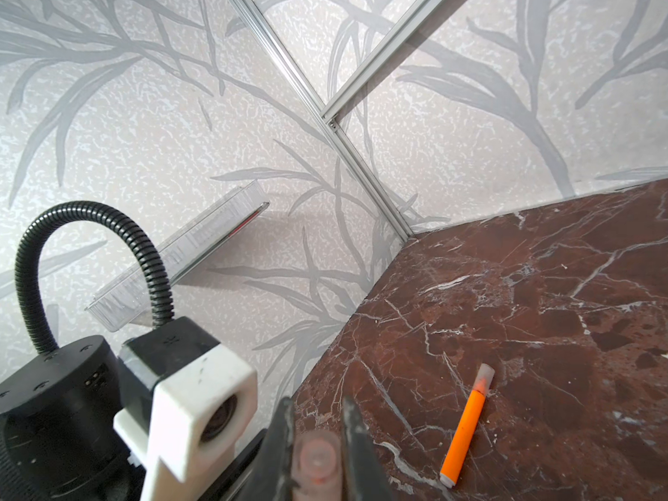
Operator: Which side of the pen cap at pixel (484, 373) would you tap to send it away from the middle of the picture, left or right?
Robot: Left.
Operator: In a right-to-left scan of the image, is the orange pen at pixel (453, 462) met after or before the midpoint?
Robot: Before.
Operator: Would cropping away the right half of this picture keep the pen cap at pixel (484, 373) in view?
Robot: No.
